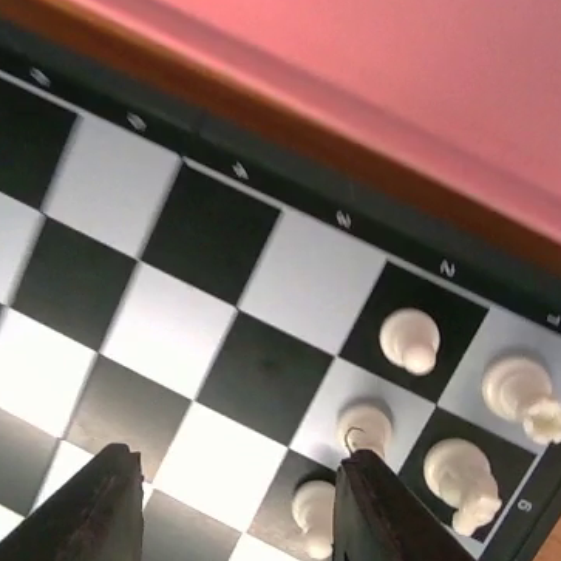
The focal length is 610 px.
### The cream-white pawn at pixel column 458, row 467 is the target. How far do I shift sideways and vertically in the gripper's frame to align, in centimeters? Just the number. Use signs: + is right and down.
[5.7, 4.7]

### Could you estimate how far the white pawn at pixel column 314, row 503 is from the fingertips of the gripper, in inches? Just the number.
3.5

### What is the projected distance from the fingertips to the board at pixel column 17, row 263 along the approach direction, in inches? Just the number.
3.7

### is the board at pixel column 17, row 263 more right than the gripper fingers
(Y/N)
N

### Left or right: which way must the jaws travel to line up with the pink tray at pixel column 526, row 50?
right

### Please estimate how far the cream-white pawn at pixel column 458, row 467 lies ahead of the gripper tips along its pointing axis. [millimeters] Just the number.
52

